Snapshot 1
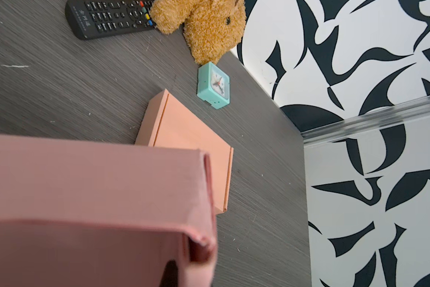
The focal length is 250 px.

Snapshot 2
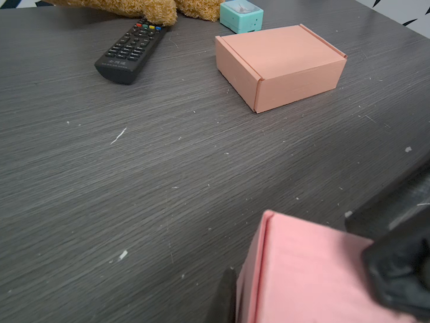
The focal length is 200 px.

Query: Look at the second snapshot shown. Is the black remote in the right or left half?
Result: left
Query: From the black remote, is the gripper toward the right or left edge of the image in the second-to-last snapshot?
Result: right
